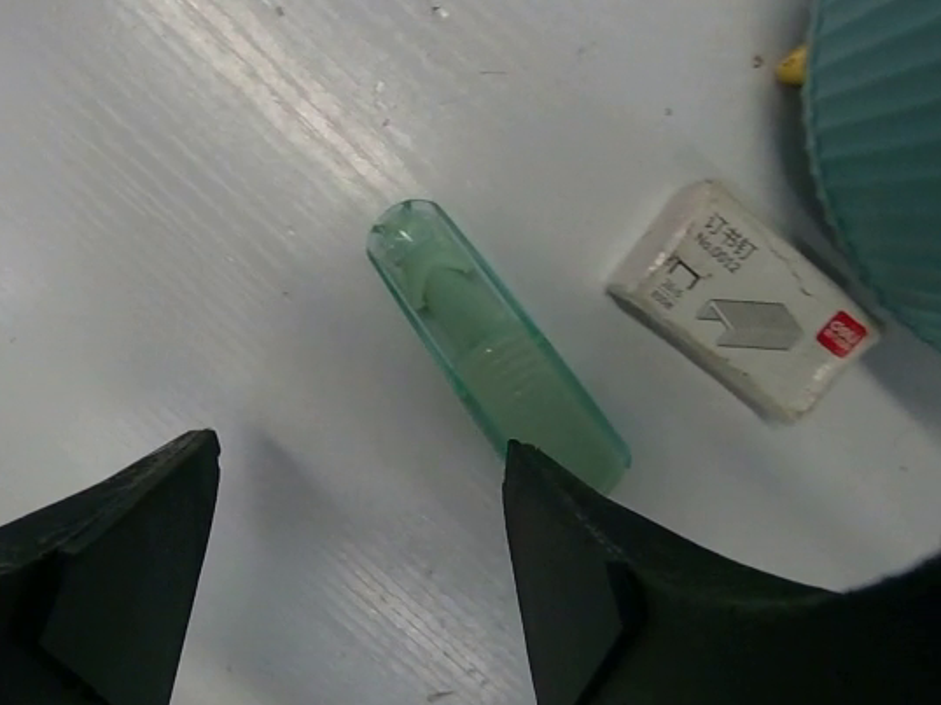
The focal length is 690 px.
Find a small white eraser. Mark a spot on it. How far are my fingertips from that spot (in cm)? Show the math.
Where the fingertips would meet: pixel (354, 454), depth ~ 14.9 cm
Small white eraser: pixel (710, 279), depth ~ 15.1 cm
Forward = object depth - fingertip depth = 15.1 - 14.9 = 0.2 cm
Right of the fingertips ~ 7.9 cm
Down from the fingertips ~ -3.8 cm
Distance = sqrt(forward**2 + right**2 + down**2) = sqrt(0.2**2 + 7.9**2 + (-3.8)**2) = 8.8 cm
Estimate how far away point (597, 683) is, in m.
0.08
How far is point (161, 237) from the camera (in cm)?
16.5
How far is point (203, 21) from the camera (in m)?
0.16
